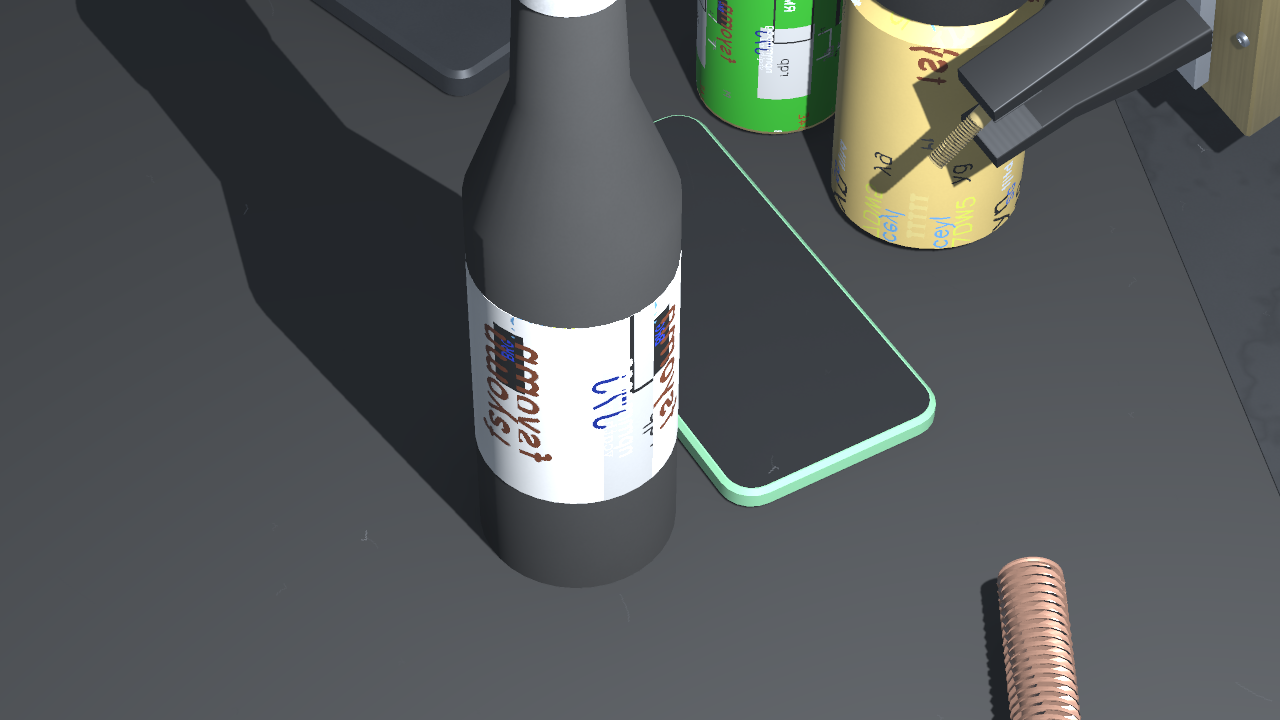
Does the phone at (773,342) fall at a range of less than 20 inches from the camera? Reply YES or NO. NO.
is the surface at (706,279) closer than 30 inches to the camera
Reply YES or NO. NO.
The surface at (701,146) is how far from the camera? 40.1 inches.
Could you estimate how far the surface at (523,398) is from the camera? 33.2 inches.
